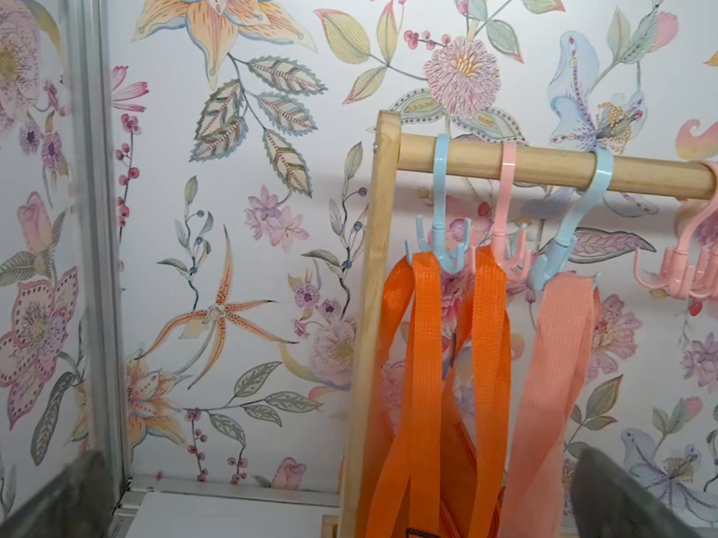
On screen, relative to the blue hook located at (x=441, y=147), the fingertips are lower.
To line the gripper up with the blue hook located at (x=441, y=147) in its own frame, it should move 3.0in right and 1.3in down.
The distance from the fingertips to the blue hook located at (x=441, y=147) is 11.7in.
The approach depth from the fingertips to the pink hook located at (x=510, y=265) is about 10.6in.
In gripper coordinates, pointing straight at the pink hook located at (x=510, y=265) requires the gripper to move down.
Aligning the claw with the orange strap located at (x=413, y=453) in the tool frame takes 2.3in right and 10.1in down.
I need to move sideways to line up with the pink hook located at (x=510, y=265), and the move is 5.5in right.
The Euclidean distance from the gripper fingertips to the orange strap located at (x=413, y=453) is 13.1in.
